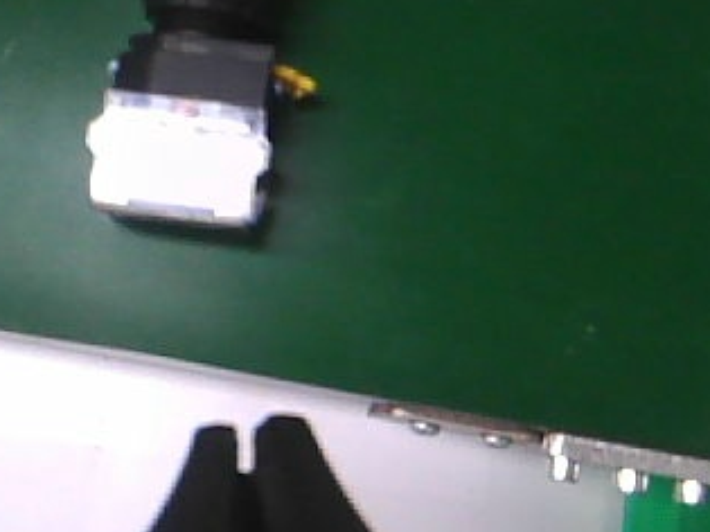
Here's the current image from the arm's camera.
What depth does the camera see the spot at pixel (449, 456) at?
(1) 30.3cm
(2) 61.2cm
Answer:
1
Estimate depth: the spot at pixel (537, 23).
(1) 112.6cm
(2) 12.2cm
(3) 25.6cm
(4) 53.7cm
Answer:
3
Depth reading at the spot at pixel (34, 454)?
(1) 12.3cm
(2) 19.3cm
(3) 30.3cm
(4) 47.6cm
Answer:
3
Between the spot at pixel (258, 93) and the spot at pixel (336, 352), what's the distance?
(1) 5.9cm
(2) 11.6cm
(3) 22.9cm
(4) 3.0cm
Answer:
1
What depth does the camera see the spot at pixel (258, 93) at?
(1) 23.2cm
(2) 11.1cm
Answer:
1
